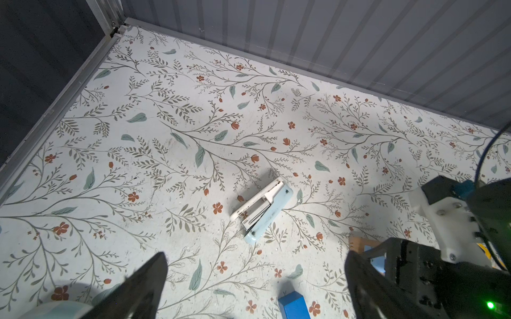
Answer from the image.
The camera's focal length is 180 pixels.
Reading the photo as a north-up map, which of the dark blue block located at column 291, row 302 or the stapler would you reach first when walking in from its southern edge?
the dark blue block
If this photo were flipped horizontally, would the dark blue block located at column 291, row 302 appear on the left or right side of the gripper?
left
